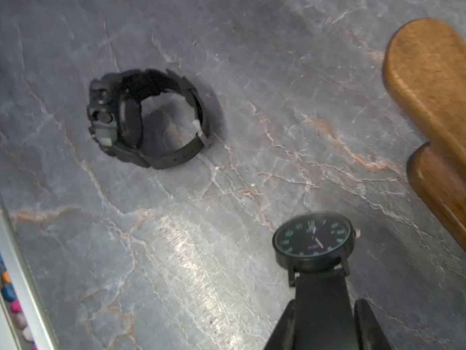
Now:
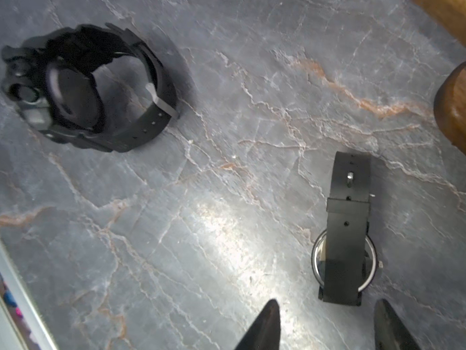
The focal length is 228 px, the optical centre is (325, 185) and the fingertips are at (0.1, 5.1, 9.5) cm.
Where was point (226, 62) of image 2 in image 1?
[254, 110]
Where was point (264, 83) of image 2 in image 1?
[283, 131]
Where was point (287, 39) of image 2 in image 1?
[304, 102]
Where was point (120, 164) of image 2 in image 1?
[150, 178]
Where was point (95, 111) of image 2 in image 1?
[139, 132]
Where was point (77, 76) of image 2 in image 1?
[134, 104]
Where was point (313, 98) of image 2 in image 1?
[320, 149]
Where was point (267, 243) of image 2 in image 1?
[273, 258]
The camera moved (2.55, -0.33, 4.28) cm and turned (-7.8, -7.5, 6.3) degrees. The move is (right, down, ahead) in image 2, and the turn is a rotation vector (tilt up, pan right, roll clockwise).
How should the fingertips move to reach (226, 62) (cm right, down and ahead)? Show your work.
In image 1: (254, 110)
Lens distortion: small
Corrected for the turn = (254, 110) rotated by (7.8, 7.5, -6.3) degrees = (273, 84)
Parallax in x = 273 - 226 = 47 px
Pixels from centre = 273 - 325 = -52 px
Depth = (focal length * move right - pixels from centre * move ahead) / parallax = (228 * 2.55 - (-52) * 4.28) / 47 = (581.4 - (-222.56)) / 47 = 803.96 / 47 = 17.1 cm
Right of the camera: about -7.5 cm
Down from the camera: about -8.6 cm
From the fingertips = (right, down, depth) - fingertips = (-7.5, -8.6, 17.1) - (0.1, 5.1, 9.5) = (-7.6, -13.7, 7.6) cm
Is that point where the fingertips would close? no
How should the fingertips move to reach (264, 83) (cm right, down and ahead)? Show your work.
In image 1: (283, 131)
Lens distortion: small
Corrected for the turn = (283, 131) rotated by (7.8, 7.5, -6.3) degrees = (305, 102)
Parallax in x = 305 - 264 = 41 px
Pixels from centre = 305 - 325 = -20 px
Depth = (focal length * move right - pixels from centre * move ahead) / parallax = (228 * 2.55 - (-20) * 4.28) / 41 = (581.4 - (-85.6)) / 41 = 667 / 41 = 16.3 cm
Right of the camera: about -4.3 cm
Down from the camera: about -6.8 cm
From the fingertips = (right, down, depth) - fingertips = (-4.3, -6.8, 16.3) - (0.1, 5.1, 9.5) = (-4.4, -11.9, 6.8) cm
Is that point where the fingertips would close? no
